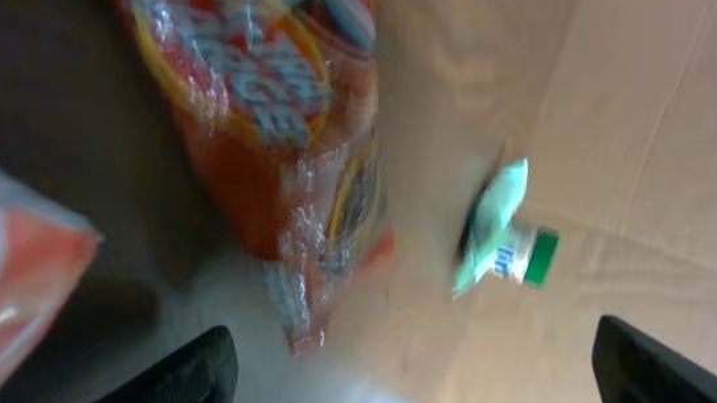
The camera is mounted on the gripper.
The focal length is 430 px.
Compute the x-y correction (end-effector frame, no approach) needed to point the gripper at the wrapper at (238, 93). Measure in cm. Digits only. Use signs: + is right and down. (-2.6, -5.9)
